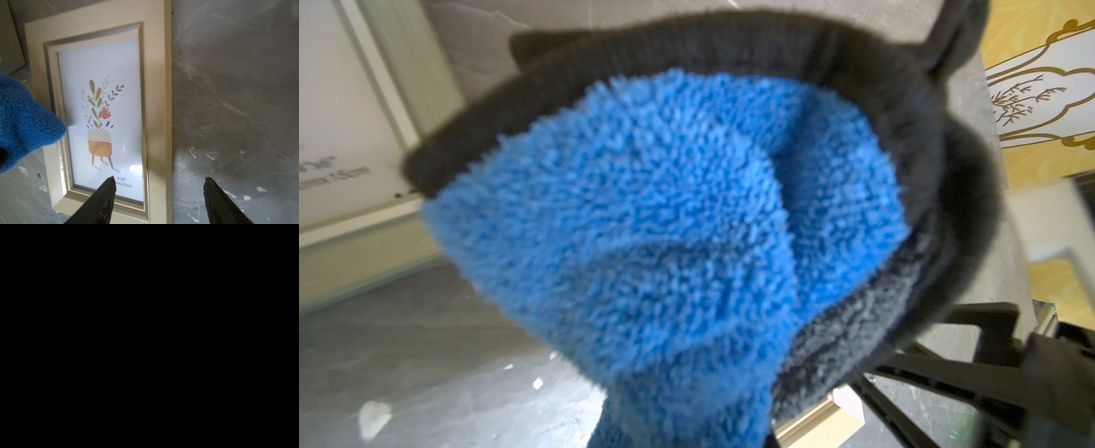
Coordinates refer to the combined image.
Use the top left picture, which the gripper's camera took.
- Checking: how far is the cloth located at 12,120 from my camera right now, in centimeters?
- around 10.3 cm
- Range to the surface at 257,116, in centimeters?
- around 9.2 cm
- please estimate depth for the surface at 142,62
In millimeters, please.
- around 107 mm
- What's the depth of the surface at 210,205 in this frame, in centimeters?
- around 8.6 cm
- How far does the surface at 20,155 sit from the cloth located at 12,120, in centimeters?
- around 2.9 cm
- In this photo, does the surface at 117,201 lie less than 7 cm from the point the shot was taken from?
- no
